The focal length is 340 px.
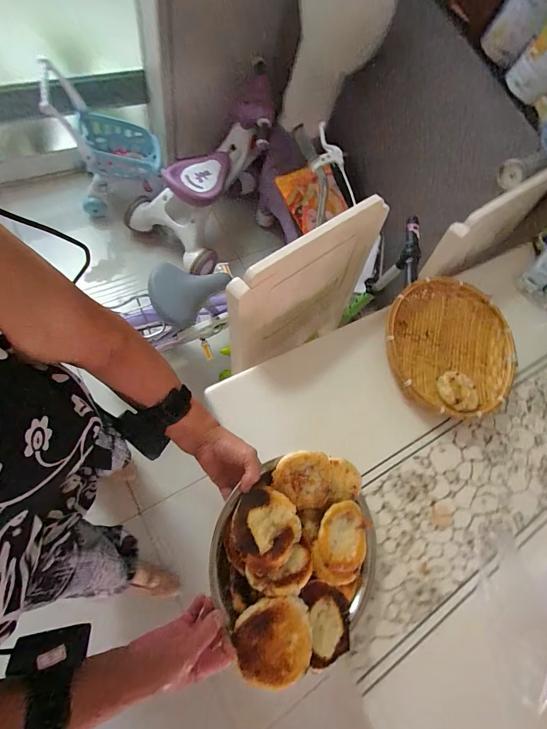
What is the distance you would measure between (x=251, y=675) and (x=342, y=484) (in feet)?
0.859

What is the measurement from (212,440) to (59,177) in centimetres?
138.3

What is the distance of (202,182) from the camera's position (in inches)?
50.40

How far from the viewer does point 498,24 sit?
34.12 inches

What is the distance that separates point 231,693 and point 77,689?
129.6cm

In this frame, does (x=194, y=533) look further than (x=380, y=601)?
Yes

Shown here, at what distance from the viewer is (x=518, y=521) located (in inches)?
25.55

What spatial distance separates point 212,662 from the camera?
41.5cm

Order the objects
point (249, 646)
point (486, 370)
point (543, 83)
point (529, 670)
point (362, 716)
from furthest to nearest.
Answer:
point (362, 716)
point (543, 83)
point (486, 370)
point (529, 670)
point (249, 646)

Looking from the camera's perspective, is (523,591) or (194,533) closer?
(523,591)

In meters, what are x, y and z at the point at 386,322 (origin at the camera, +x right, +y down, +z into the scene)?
(0.220, -0.081, 0.666)

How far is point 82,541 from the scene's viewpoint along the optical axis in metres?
0.666

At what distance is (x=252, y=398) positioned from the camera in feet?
2.062

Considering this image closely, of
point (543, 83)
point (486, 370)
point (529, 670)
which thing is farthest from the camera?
point (543, 83)

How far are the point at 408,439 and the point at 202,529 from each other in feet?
2.751

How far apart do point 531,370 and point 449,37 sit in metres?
0.932

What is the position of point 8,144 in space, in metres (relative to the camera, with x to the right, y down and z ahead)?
(-1.030, -0.854, 1.327)

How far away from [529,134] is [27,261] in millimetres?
1174

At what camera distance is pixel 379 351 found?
653 millimetres

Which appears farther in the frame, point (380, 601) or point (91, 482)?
point (380, 601)

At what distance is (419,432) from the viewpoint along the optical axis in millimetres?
659

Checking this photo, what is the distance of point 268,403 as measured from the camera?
633mm

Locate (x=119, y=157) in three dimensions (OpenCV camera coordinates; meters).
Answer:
(-0.578, -0.776, 1.283)
